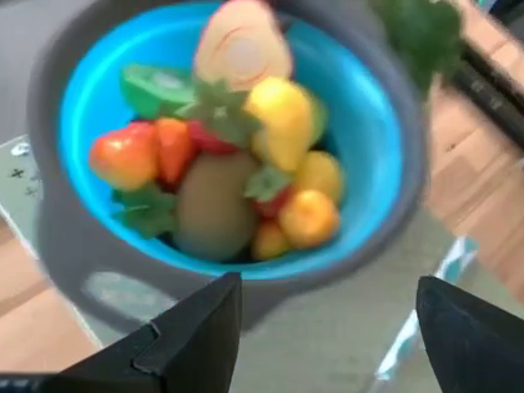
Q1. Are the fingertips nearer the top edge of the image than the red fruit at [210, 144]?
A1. no

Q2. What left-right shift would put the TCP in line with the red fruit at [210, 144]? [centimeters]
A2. left: 5.3

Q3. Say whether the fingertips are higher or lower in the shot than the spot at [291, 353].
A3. higher

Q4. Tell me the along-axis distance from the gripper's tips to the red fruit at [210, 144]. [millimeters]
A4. 114

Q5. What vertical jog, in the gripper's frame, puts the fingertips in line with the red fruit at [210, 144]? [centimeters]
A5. up: 2.5

